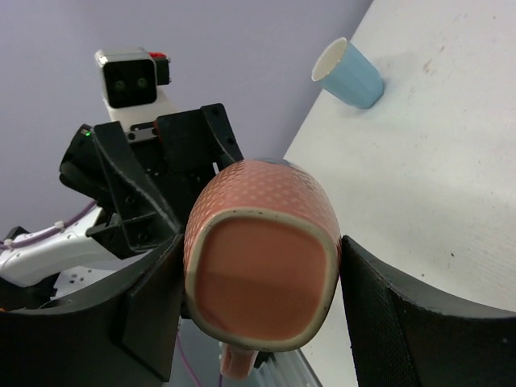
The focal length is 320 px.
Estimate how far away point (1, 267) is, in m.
0.414
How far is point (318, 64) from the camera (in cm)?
56.3
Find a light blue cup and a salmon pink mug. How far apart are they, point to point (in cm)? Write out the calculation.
Light blue cup: pixel (343, 70), depth: about 50.7 cm
Salmon pink mug: pixel (262, 239), depth: about 10.8 cm
Difference in the image plane: about 25.4 cm
Depth difference = 50.7 - 10.8 = 39.9 cm
Straight-line distance = sqrt(difference in the image plane^2 + depth difference^2) = sqrt(25.4^2 + 39.9^2) = 47.3 cm
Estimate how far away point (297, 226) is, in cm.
10.7
